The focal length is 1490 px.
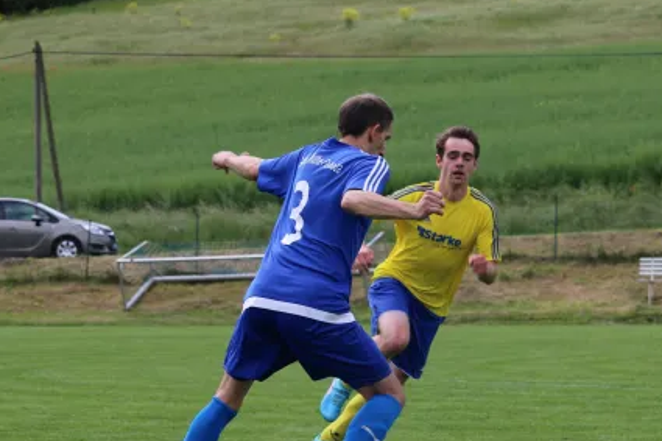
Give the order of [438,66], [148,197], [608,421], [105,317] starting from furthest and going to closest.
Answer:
[438,66], [148,197], [105,317], [608,421]

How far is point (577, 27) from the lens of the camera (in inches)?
2748

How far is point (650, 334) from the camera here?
2407 cm

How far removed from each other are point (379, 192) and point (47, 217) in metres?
30.6

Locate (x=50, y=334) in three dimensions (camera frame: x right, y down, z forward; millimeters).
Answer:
(-4685, 1901, 24999)

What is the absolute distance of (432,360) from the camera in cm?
1844

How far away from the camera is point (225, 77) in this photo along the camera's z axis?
2646 inches

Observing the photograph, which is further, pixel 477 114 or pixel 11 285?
pixel 477 114

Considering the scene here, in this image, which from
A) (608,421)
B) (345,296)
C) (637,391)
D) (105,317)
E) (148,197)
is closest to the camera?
(345,296)

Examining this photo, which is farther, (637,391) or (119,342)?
(119,342)

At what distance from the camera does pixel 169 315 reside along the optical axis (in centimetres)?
3136

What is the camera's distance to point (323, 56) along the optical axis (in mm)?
66712

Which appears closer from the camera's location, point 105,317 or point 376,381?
point 376,381

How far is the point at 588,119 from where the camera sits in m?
53.2

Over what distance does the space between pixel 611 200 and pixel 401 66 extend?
86.1ft

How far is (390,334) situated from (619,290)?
23222 mm

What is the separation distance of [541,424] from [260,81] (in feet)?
179

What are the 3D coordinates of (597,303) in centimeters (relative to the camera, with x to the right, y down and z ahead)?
(562, 174, 3128)

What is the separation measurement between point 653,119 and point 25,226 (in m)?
24.8

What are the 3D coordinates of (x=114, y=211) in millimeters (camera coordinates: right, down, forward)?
(-6767, -292, 46712)

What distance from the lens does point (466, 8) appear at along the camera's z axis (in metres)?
76.7

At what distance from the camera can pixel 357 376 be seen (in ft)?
23.2

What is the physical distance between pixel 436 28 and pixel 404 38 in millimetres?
2378
